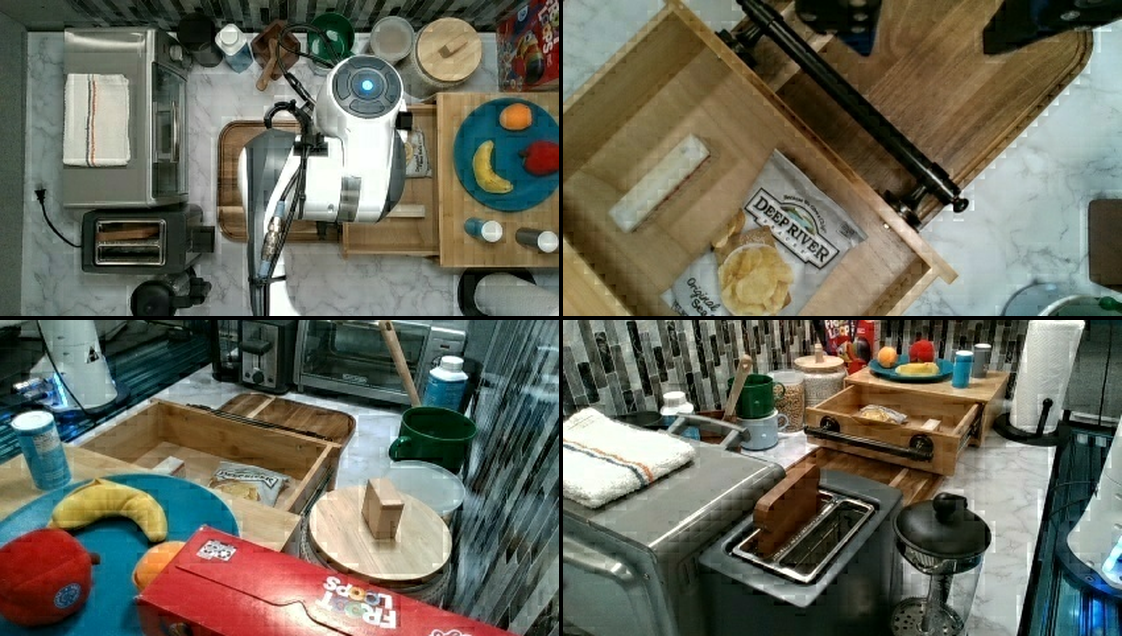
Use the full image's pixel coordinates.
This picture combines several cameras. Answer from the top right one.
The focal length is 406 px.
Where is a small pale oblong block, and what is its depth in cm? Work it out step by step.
Location: (659, 183)
Edge pixels: (616, 224), (702, 140)
Size in pixels = √((702 − 616)² + (224 − 140)²) = 120 px
Actual size ≈ 11.7 cm
Depth = focal length × actual size / size in pixels = 406 × 11.7 / 120 = 39.6 cm
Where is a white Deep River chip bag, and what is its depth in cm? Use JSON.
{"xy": [773, 257], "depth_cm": 39.1}
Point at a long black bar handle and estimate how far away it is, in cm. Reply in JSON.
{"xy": [853, 106], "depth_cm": 38.6}
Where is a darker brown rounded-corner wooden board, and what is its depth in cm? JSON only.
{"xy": [972, 98], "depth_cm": 45.0}
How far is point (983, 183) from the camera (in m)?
0.443
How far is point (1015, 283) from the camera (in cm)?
42.7
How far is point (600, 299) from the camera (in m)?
0.317
